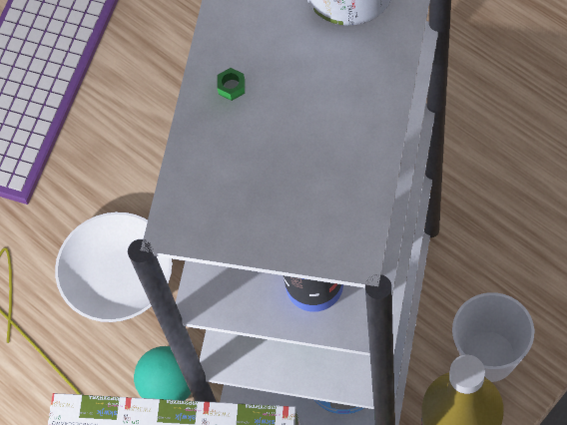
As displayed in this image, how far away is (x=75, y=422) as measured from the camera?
1.279m

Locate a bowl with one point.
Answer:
[104,268]

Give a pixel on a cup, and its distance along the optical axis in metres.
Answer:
(493, 332), 1.590 metres

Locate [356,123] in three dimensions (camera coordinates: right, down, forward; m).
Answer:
(0.052, -0.064, 1.046)

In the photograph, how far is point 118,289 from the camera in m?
1.644

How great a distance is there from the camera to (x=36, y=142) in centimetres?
171.5

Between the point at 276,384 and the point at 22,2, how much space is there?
0.733m

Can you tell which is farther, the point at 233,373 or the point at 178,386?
the point at 178,386

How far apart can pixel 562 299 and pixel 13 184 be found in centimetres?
63.9

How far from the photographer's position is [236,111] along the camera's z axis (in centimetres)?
105.7

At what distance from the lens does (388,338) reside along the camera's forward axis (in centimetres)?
107.1

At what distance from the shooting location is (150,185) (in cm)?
169.9

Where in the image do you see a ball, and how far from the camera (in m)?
(160,376), 1.534 m

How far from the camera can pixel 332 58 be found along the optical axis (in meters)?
1.069

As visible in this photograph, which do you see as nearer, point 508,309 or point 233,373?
point 233,373

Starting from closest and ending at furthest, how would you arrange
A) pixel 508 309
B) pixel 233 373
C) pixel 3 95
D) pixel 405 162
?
pixel 405 162 → pixel 233 373 → pixel 508 309 → pixel 3 95

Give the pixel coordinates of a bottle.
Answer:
(460, 422)

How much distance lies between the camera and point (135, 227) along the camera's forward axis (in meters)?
1.658

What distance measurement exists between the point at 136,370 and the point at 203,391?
27.1 centimetres

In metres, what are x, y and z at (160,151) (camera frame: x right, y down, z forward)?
(-0.145, -0.072, 1.716)

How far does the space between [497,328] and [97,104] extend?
0.548 m
